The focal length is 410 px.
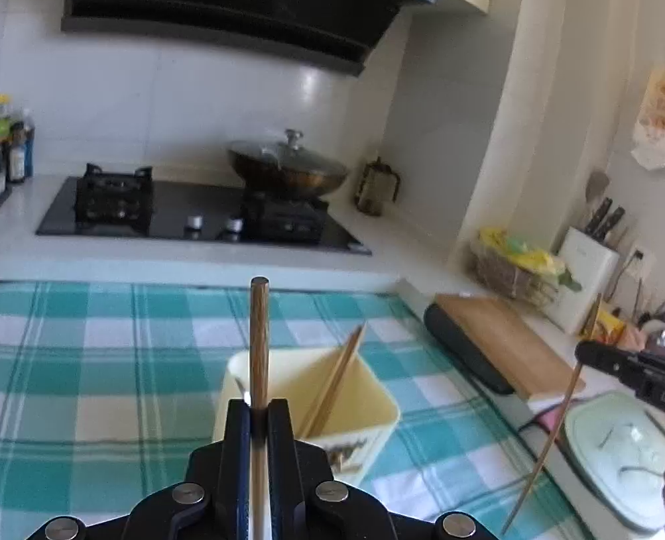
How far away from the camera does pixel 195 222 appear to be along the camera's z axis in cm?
81.6

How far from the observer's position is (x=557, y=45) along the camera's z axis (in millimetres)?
925

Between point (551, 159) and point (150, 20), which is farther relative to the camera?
point (551, 159)

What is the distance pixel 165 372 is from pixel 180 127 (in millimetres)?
849

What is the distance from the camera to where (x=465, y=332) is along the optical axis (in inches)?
29.21

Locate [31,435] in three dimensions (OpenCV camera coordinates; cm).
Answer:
(-33.2, 18.4, 33.9)

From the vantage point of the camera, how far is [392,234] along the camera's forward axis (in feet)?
4.00

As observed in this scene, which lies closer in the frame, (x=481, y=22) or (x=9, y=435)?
(x=9, y=435)

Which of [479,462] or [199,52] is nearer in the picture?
[479,462]

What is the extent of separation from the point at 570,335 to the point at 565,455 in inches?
21.38

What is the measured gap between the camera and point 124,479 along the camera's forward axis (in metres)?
0.35

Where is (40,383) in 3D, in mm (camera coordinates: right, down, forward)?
(-367, 142, 409)

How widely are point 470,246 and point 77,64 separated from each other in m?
1.21

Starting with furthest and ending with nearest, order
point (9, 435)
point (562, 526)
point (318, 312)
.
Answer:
point (318, 312) > point (562, 526) > point (9, 435)

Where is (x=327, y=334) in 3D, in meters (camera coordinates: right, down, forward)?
(-0.007, 0.114, 0.729)

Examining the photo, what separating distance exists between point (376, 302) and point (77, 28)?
1.02 meters

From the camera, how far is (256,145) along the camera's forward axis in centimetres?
100.4

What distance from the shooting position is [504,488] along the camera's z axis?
495 mm

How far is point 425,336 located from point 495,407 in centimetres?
22.1

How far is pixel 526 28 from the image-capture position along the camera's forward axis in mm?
866

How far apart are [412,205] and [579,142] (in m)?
0.56

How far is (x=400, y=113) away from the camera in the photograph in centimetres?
131.1

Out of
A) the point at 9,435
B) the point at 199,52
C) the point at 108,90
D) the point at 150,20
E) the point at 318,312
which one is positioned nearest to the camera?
the point at 9,435
